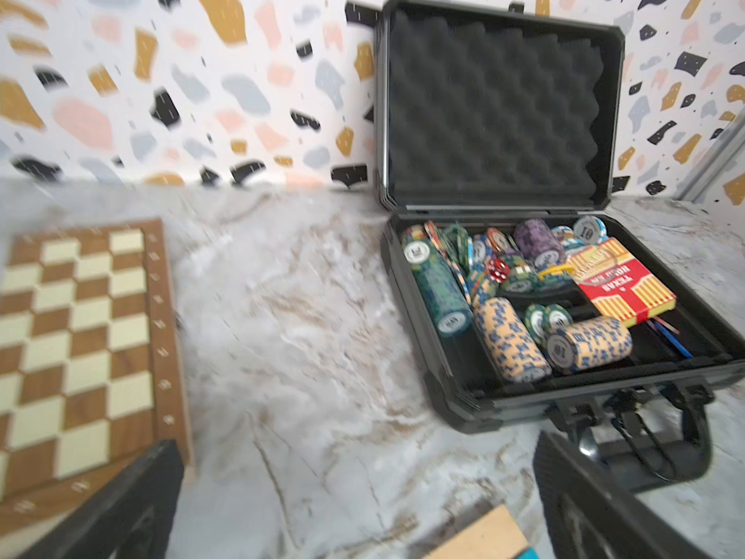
Which direction, up or down in its own view, must the hand go to point right at the case?
Answer: up
How far is the poker chip at (590, 228) from the end of the gripper fingers?
Answer: 0.445 metres
How far should the fingers shift up or down, in the wrist frame, to be in line with the handle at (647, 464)?
Answer: down 0.169 metres
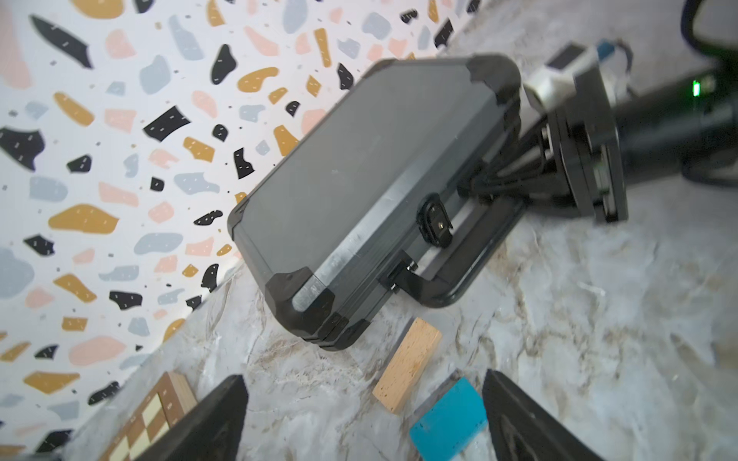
Which direction, up or down in its own view, must the hand go to point right at the blue block at (444, 431)?
Answer: down
How far is the small wooden block at (419, 344) from the end of the gripper fingers?
Answer: 0.148 metres
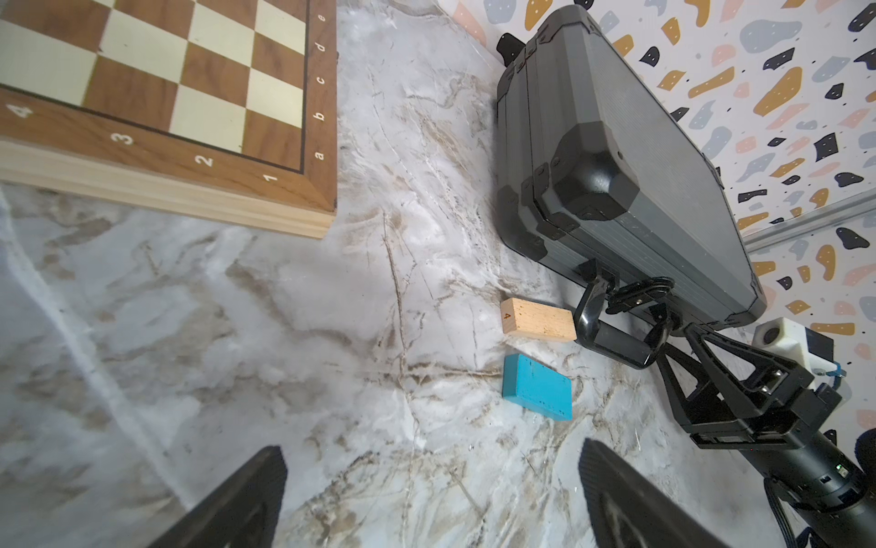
Which direction, up or down in its own view, must the hand go to point right at the wooden checkered chessboard box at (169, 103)?
Answer: up
How far is the dark grey metal briefcase from the end of the gripper fingers?
Answer: 0.198 metres
